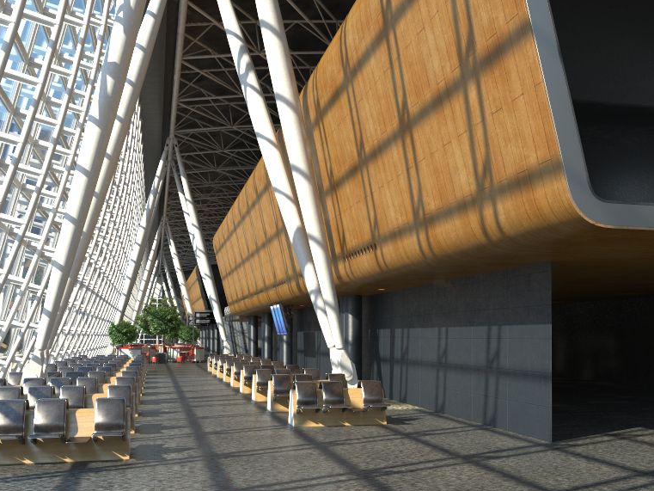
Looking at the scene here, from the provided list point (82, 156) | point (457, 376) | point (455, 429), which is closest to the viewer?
point (455, 429)

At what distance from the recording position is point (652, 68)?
16095 mm

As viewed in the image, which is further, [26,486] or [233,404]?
[233,404]

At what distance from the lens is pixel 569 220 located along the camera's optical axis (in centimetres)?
903

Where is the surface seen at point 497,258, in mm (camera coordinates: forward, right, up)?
(12261, 2763, -210)

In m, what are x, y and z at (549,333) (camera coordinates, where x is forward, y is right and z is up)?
(12.53, 3.74, -1.47)

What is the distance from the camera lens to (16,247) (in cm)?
1611

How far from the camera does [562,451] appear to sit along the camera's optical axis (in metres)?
11.3

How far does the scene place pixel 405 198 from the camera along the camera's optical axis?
13.8 meters

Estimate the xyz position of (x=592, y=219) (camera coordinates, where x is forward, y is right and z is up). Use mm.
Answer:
(8781, 3084, 298)

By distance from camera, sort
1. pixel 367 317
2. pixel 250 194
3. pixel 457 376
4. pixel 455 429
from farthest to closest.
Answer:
pixel 250 194 > pixel 367 317 > pixel 457 376 > pixel 455 429

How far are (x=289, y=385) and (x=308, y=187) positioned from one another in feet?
16.0

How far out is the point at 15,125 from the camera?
56.5 feet

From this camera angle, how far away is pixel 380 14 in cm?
1314

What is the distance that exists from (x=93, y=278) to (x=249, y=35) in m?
15.5

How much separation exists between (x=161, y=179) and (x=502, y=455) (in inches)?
1857

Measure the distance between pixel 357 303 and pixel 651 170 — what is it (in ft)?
29.8

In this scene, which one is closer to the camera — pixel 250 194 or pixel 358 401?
pixel 358 401

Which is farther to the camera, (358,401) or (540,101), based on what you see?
(358,401)

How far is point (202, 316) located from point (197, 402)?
36.4 meters

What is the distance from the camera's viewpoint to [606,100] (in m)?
15.8

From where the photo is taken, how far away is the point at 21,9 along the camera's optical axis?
11.4m

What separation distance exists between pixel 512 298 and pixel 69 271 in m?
10.3
